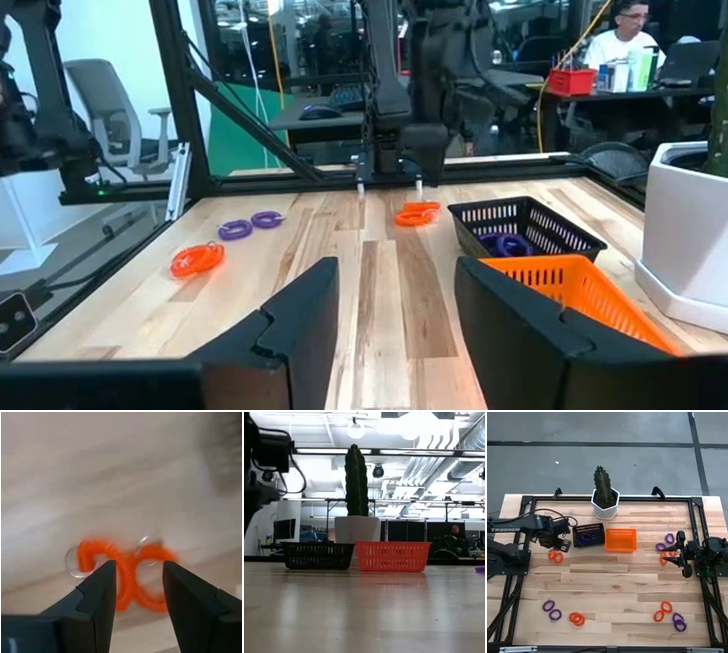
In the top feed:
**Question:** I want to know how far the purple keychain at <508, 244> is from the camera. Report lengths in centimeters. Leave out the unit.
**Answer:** 47.5

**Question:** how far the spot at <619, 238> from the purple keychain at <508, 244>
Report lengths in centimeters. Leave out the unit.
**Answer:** 16.0

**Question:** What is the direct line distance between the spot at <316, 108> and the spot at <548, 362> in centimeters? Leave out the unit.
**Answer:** 128.0

